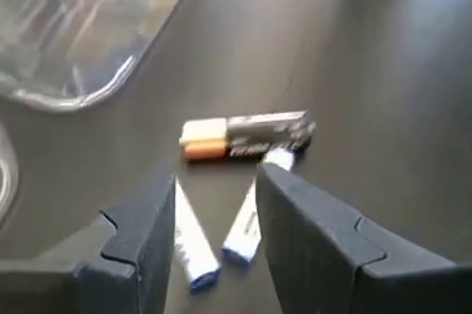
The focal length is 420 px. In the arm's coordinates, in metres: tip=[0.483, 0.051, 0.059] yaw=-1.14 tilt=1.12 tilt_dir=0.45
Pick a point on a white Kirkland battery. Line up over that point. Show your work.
White Kirkland battery: at (241, 243)
Spot straight below the gripper: (214, 252)
Offset right in the image ≈ 0.009 m
Offset up in the image ≈ 0.001 m
Image right, in the arm's axes = (cos(yaw), sin(yaw)) = (cos(-1.14), sin(-1.14)) = (0.418, -0.909)
Image up, in the arm's axes = (-sin(yaw), cos(yaw)) = (0.909, 0.418)
Move = offset right * image right + offset up * image up = 0.009 * (0.418, -0.909) + 0.001 * (0.909, 0.418) = (0.005, -0.008) m
New position = tip + move = (0.483, 0.051) + (0.005, -0.008) = (0.488, 0.043) m
Distance to move = sqrt(0.005^2 + (-0.008)^2) = 0.009 m
Lined up already (within 0.02 m)? 0.009 < 0.02, so yes
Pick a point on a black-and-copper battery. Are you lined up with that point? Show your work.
Black-and-copper battery: at (241, 136)
Spot straight below the gripper: (214, 252)
Offset right in the image ≈ 0.013 m
Offset up in the image ≈ 0.043 m
Image right, in the arm's axes = (cos(yaw), sin(yaw)) = (cos(-1.14), sin(-1.14)) = (0.418, -0.909)
Image up, in the arm's axes = (-sin(yaw), cos(yaw)) = (0.909, 0.418)
Move = offset right * image right + offset up * image up = 0.013 * (0.418, -0.909) + 0.043 * (0.909, 0.418) = (0.045, 0.006) m
New position = tip + move = (0.483, 0.051) + (0.045, 0.006) = (0.528, 0.057) m
Distance to move = sqrt(0.045^2 + 0.006^2) = 0.045 m
Lined up (within 0.02 m)? 0.045 >= 0.02, so no
